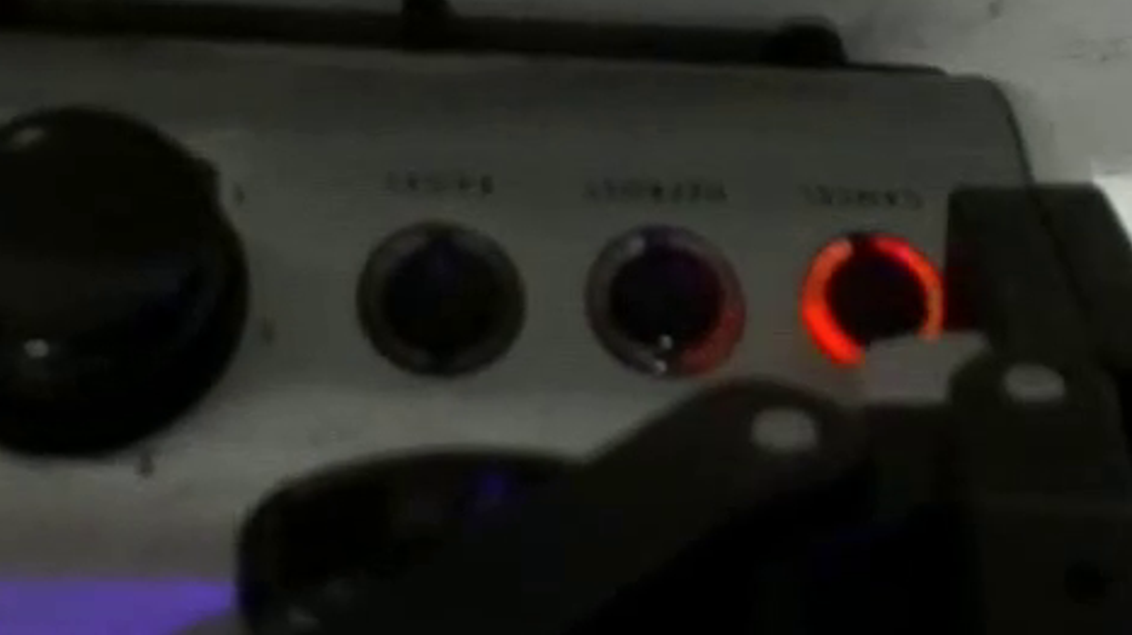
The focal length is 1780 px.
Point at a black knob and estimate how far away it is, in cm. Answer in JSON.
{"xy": [71, 282], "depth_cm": 15.5}
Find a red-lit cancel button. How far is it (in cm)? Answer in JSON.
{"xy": [871, 296], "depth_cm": 19.1}
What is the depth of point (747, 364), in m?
0.183
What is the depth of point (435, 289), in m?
0.179
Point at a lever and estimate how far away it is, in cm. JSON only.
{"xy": [386, 522], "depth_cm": 15.6}
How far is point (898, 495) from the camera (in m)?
0.123
